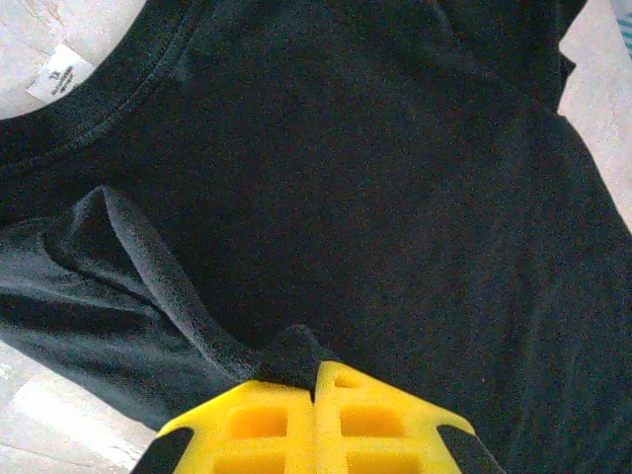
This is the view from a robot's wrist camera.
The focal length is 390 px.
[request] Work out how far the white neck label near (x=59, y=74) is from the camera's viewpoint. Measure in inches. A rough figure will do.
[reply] 8in
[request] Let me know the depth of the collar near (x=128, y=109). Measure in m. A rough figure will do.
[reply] 0.21m
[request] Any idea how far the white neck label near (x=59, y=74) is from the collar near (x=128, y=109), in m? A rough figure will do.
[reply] 0.04m
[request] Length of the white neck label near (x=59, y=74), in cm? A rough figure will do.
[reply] 3cm
